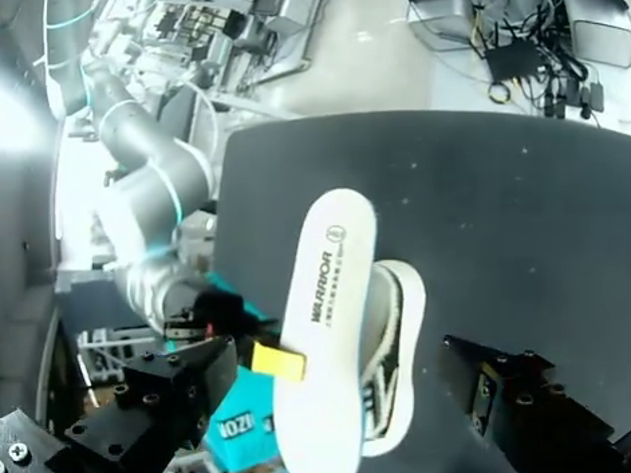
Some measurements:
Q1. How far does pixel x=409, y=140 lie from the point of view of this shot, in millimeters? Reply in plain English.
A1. Pixel x=409, y=140 sits 299 millimeters from the camera.

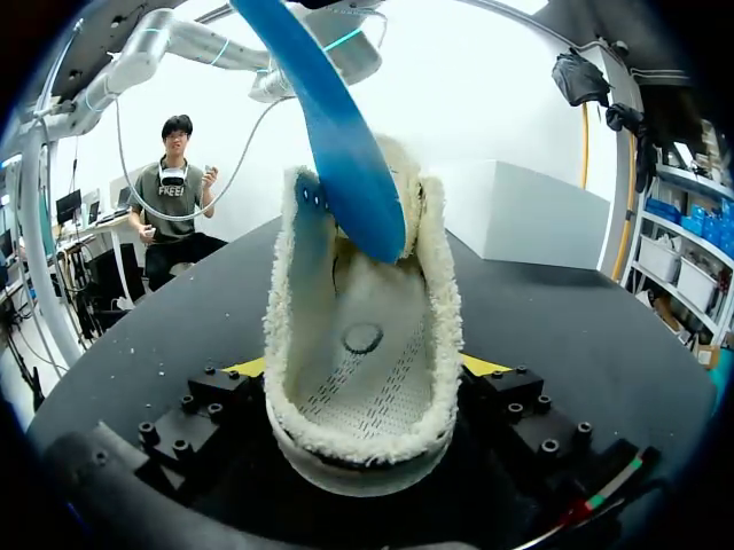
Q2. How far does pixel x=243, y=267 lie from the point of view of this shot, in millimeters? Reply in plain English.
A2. Pixel x=243, y=267 sits 253 millimeters from the camera.

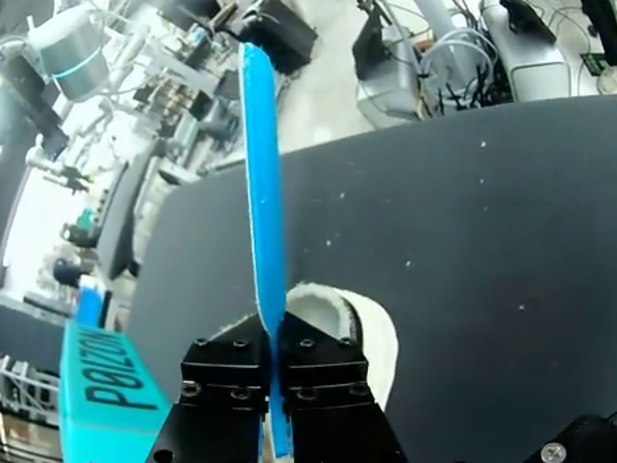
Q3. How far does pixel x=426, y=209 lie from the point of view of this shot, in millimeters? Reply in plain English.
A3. Pixel x=426, y=209 sits 184 millimeters from the camera.

